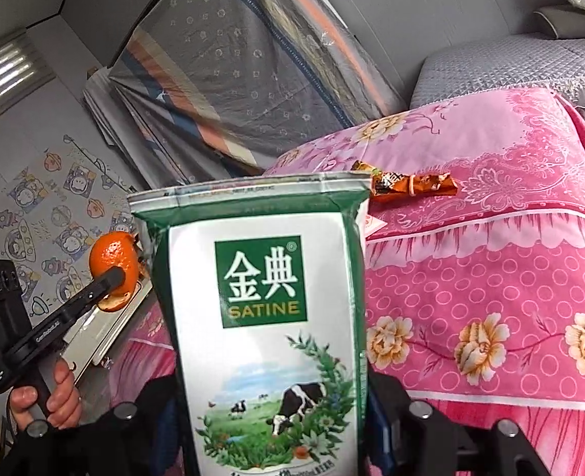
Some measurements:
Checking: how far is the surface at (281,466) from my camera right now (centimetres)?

7.5

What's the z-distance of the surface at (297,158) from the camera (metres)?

0.765

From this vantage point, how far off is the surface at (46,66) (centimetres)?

198.0

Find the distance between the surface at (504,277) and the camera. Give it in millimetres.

213

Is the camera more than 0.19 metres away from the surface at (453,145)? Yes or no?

Yes

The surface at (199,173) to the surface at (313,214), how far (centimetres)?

234.3

